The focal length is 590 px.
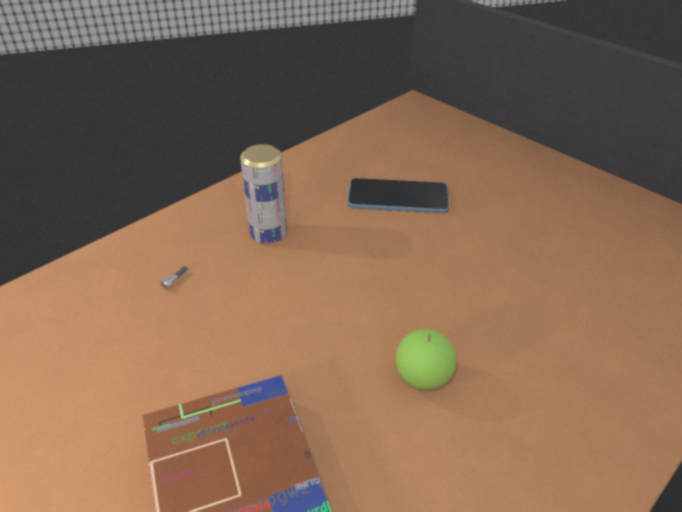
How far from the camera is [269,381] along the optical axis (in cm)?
61.9

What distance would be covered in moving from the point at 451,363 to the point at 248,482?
0.237 m

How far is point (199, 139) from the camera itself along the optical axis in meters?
2.580

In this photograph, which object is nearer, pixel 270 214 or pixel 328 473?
pixel 328 473

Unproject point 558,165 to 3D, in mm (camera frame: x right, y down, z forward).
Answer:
(367, -153, 1000)

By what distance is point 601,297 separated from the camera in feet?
2.507

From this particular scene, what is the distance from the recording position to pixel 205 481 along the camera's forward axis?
53.6 cm

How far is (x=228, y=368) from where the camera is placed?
2.212ft

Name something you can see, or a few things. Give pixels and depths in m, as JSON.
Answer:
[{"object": "can", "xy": [264, 193], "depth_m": 0.777}, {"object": "phone", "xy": [398, 195], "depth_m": 0.916}]

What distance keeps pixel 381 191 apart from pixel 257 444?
1.566 feet

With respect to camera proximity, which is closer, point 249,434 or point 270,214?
point 249,434

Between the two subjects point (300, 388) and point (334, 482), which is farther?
point (300, 388)

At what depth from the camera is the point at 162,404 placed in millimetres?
637

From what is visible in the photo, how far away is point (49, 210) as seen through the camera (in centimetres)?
218.8

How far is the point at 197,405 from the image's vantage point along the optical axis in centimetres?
59.6

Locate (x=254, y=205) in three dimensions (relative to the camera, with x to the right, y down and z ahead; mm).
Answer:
(-116, -67, 793)

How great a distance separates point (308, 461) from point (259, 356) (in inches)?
6.65
